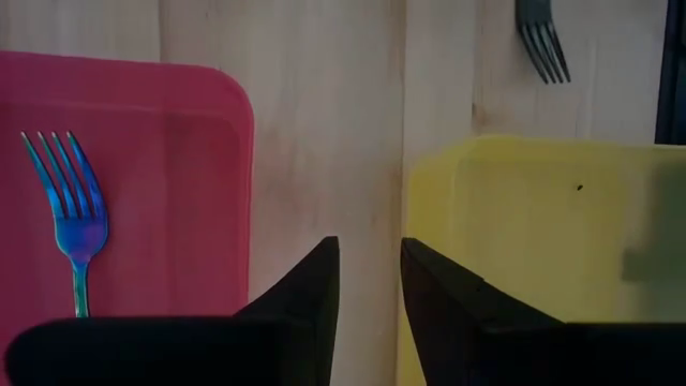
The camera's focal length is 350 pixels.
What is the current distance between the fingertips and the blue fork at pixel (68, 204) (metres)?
0.172 m

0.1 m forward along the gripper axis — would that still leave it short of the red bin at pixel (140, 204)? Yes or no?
no

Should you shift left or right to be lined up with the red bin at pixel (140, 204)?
left

